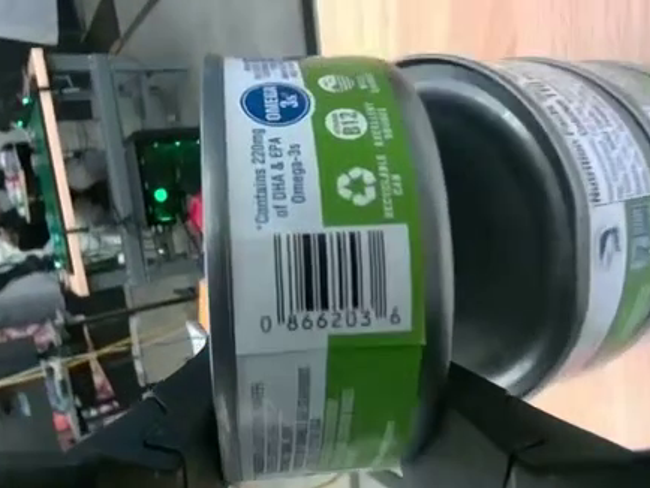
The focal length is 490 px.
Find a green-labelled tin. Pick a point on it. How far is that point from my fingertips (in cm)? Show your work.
Where the fingertips would meet: at (309, 359), depth ≈ 11.0 cm
Green-labelled tin: at (330, 246), depth ≈ 6.6 cm
Forward = object depth - fingertip depth = 6.6 - 11.0 = -4.4 cm
Right of the fingertips ≈ -0.1 cm
Down from the fingertips ≈ -2.3 cm
Distance = sqrt(forward^2 + right^2 + down^2) = sqrt((-4.4)^2 + (-0.1)^2 + (-2.3)^2) = 5.0 cm
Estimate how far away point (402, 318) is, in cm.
6.6
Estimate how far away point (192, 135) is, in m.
2.51
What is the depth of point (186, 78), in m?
2.64
